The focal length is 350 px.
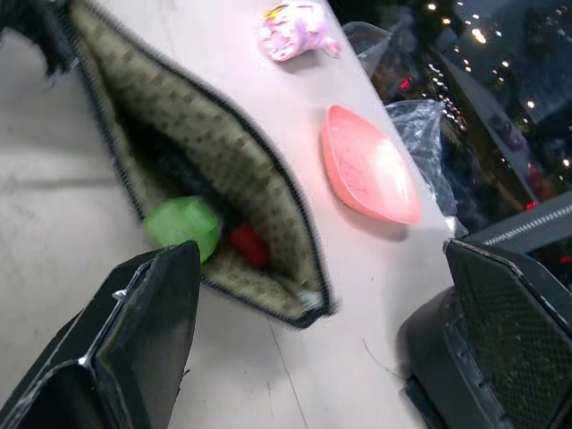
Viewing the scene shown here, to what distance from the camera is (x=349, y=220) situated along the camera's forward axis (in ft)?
1.274

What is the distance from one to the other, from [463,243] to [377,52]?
3.069 feet

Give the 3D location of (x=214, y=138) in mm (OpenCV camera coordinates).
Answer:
(-32, -37, 167)

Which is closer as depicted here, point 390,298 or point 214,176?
point 214,176

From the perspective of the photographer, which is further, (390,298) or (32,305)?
(390,298)

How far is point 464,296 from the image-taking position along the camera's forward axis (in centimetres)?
9.0

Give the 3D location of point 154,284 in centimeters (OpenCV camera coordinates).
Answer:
(-2.5, 1.3, 6.9)

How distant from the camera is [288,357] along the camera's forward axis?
0.808 ft

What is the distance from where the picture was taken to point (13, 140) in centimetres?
20.1

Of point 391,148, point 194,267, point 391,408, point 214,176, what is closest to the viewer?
point 194,267

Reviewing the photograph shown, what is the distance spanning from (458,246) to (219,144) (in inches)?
4.54

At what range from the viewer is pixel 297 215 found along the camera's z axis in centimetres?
16.6

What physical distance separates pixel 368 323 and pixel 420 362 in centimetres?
5.3

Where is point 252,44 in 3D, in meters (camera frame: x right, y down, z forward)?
(-0.037, -0.217, 0.441)

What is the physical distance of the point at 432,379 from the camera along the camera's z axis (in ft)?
0.945

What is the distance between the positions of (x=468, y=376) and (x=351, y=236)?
0.164 metres

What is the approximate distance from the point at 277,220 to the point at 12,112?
17.3cm

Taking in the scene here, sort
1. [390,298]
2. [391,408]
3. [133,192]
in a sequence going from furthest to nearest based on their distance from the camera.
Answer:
[390,298] > [391,408] > [133,192]

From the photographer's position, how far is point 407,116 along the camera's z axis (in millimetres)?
883

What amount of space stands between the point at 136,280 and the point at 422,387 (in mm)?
309

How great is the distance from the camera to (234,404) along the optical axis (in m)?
0.207

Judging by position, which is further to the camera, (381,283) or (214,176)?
(381,283)

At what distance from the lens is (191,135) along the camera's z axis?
0.562 feet
